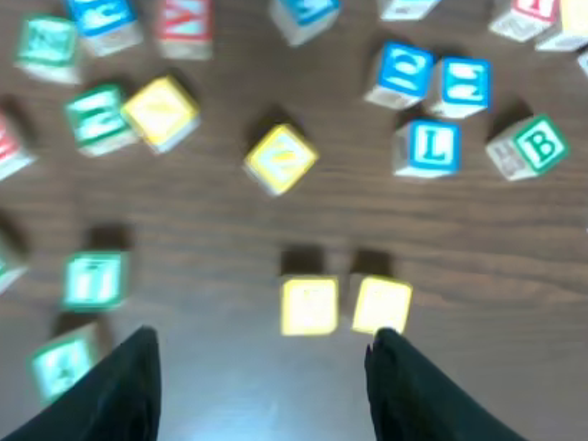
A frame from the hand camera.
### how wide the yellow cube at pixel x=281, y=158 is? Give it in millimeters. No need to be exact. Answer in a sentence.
A grasp on the yellow cube at pixel x=281, y=158 requires a jaw opening of about 37 millimeters.

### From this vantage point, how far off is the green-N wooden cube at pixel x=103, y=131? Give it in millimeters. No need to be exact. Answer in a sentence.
The range from the camera to the green-N wooden cube at pixel x=103, y=131 is 268 millimeters.

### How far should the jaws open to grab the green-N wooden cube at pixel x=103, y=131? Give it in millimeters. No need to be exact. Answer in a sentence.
The real width of the green-N wooden cube at pixel x=103, y=131 is roughly 29 millimeters.

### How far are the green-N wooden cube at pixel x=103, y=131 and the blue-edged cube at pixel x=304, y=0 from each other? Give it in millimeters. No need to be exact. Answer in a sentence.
The distance of the green-N wooden cube at pixel x=103, y=131 from the blue-edged cube at pixel x=304, y=0 is about 145 millimeters.

